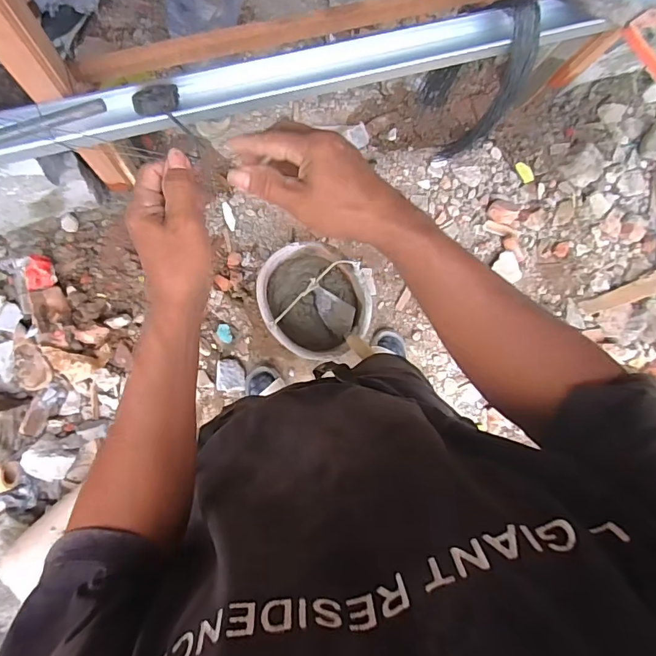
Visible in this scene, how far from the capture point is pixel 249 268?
124.1 cm

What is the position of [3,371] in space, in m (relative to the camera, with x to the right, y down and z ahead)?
(-0.864, 0.112, 1.148)

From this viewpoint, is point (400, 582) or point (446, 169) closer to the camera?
point (400, 582)

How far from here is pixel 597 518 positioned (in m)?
0.232

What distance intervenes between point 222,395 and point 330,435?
36.20 inches

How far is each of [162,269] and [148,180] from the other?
71mm

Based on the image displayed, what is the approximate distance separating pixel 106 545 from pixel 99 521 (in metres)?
0.016

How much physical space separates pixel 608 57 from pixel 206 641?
5.097ft

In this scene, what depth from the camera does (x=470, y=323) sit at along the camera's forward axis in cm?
33.7

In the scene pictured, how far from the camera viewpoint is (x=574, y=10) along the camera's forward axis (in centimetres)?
85.4

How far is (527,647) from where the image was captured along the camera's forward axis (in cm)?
18.3

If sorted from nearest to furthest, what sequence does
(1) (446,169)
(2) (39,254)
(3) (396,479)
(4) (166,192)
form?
(3) (396,479)
(4) (166,192)
(2) (39,254)
(1) (446,169)

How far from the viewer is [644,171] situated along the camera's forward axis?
1393 mm

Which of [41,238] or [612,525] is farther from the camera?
[41,238]

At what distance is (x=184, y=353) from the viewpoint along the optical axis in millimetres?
347

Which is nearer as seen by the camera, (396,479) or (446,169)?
(396,479)

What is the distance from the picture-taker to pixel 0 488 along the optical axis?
2.834 ft

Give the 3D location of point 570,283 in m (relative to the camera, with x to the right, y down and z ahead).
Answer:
(0.695, -0.138, 1.386)

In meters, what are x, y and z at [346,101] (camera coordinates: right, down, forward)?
(0.048, -0.675, 1.309)

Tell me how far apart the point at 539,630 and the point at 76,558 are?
0.263m

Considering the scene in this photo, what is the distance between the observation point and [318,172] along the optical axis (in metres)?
0.310

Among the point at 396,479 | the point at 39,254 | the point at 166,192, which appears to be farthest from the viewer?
the point at 39,254

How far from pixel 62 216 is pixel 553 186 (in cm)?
138.0
